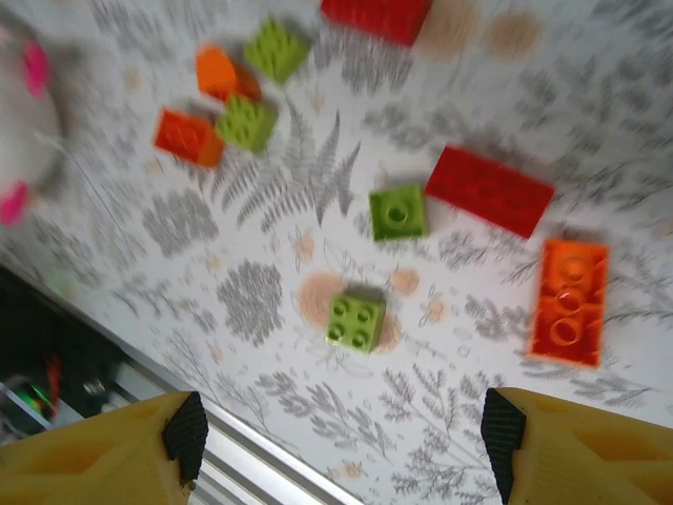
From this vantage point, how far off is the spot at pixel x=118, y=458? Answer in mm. 62
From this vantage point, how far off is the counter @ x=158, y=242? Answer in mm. 337
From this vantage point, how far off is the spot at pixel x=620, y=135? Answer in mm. 224
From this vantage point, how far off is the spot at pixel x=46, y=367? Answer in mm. 368
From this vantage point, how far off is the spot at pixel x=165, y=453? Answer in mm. 73
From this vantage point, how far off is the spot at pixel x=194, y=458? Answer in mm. 87
